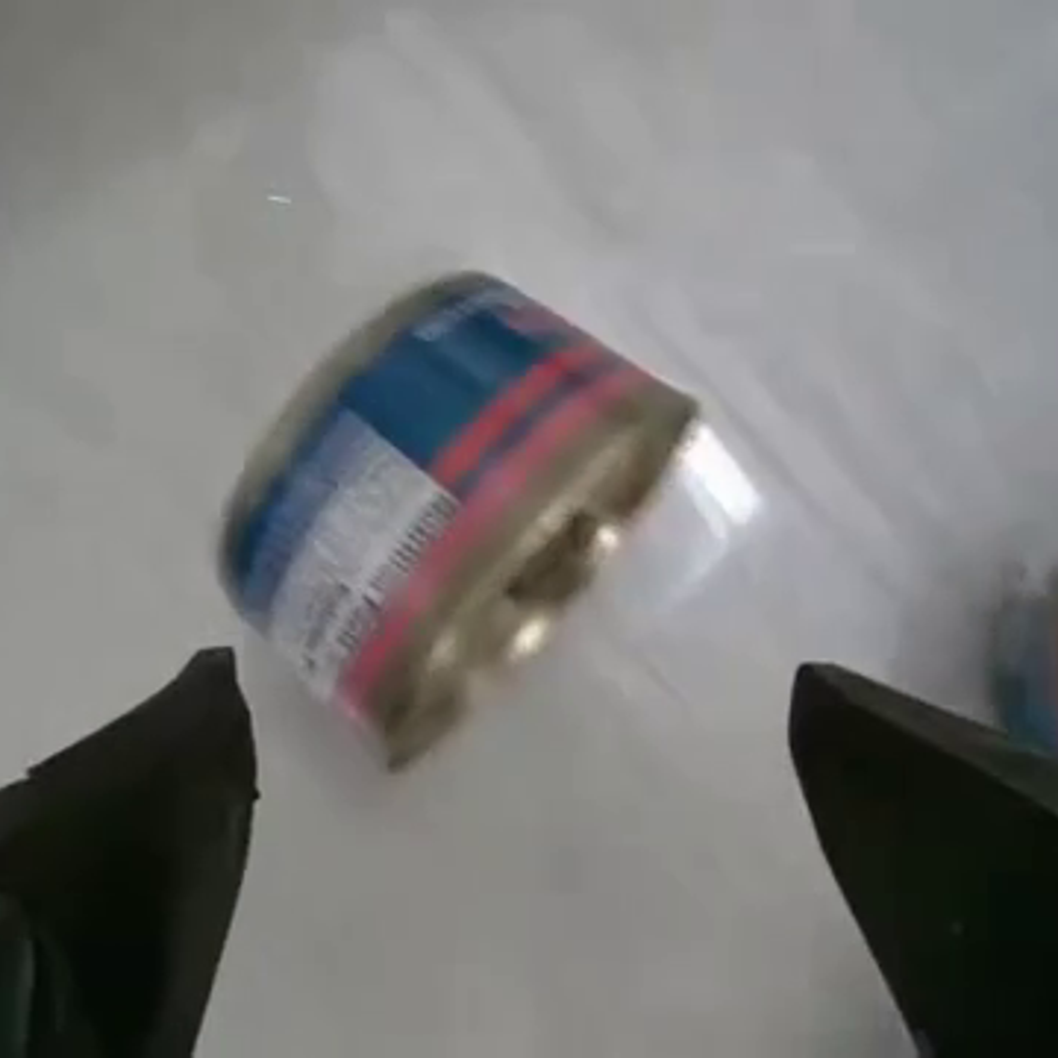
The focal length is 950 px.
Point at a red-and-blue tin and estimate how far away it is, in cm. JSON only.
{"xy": [448, 515], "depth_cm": 11.7}
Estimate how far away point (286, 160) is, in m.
0.242
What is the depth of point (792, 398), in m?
0.217
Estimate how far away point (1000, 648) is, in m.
0.201
